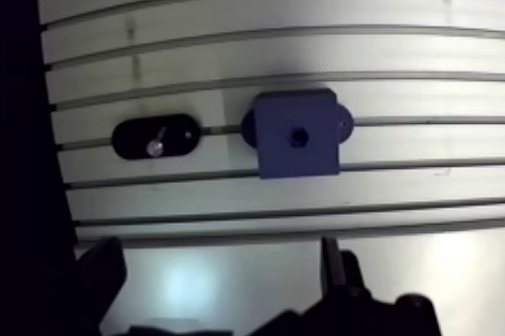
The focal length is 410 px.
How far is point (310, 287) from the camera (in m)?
0.490
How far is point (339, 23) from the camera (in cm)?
39.6
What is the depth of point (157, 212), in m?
0.469
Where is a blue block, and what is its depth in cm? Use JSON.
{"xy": [295, 115], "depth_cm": 36.2}
